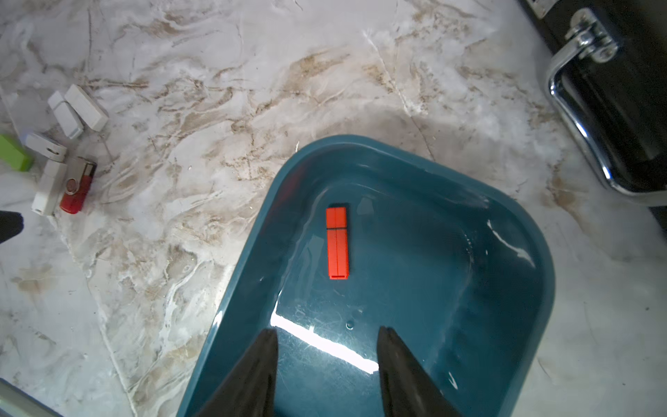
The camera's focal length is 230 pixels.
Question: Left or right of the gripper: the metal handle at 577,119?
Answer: right

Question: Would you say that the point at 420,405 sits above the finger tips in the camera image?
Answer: no

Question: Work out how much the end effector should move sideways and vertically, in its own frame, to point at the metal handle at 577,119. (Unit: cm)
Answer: right by 18.1 and up by 6.6

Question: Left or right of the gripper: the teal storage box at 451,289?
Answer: right

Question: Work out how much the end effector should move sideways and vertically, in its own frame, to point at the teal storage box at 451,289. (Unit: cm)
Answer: right by 9.4 and down by 4.6

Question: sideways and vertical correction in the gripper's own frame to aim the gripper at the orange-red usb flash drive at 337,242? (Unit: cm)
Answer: right by 0.6 and down by 2.1

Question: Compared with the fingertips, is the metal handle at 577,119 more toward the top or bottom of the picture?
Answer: top

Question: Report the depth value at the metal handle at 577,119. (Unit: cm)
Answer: 17.1

